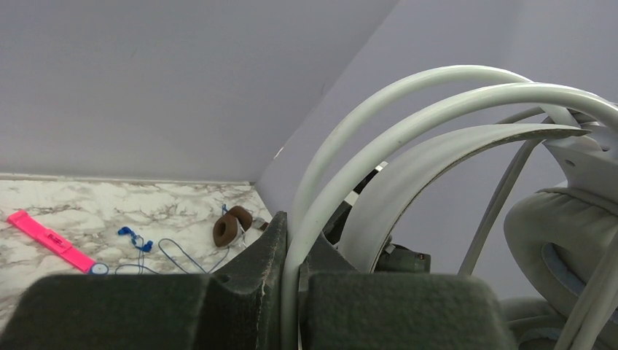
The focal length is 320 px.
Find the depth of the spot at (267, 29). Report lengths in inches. 26.4
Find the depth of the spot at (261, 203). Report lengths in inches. 41.7
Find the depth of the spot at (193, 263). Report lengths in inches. 28.4
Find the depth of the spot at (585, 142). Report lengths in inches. 4.9
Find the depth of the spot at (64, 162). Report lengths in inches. 25.7
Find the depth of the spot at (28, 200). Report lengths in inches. 23.2
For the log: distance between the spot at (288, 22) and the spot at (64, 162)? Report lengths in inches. 22.0
